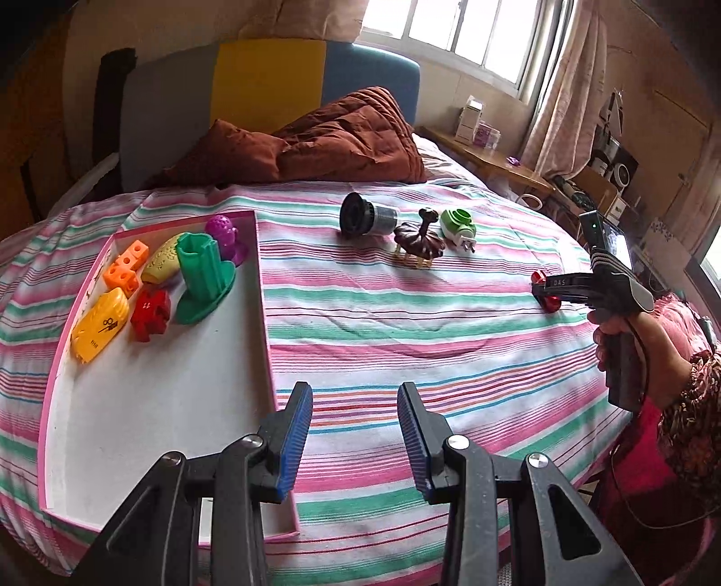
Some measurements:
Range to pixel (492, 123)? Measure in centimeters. 116.7 cm
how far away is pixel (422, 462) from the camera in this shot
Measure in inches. 2.8 in
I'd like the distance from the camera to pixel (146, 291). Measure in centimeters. 19.5 cm
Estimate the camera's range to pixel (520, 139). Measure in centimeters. 124.8 cm
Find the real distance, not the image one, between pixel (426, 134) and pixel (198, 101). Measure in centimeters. 99.2 cm
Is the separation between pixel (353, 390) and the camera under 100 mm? no
